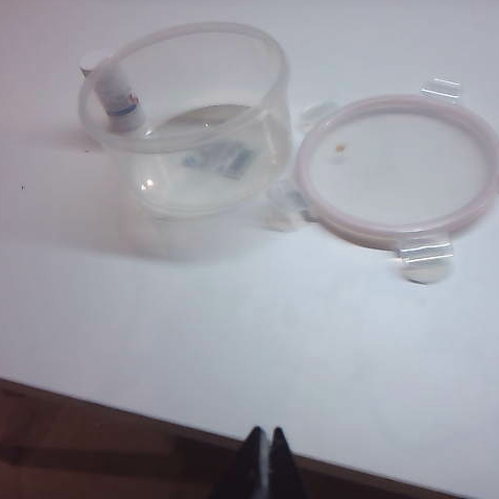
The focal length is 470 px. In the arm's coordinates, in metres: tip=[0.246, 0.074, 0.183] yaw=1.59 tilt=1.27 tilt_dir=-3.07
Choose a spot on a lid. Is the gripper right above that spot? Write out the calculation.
Lid: at (394, 169)
Spot straight below the gripper: below the picture
Error right in the picture ≈ 0.046 m
Error up in the picture ≈ 0.253 m
Picture right, in the arm's axes = (cos(yaw), sin(yaw)) = (cos(1.59), sin(1.59)) = (-0.019, 1.000)
Picture up, in the arm's axes = (-sin(yaw), cos(yaw)) = (-1.000, -0.019)
Move = error right * picture right + error up * picture up = 0.046 * (-0.019, 1.000) + 0.253 * (-1.000, -0.019) = (-0.254, 0.041) m
Goal = tip + move = (0.246, 0.074) + (-0.254, 0.041) = (-0.008, 0.115) m
Length of the move = sqrt((-0.254)^2 + 0.041^2) = 0.257 m
Lined up (within 0.02 m)? 0.257 >= 0.02, so no
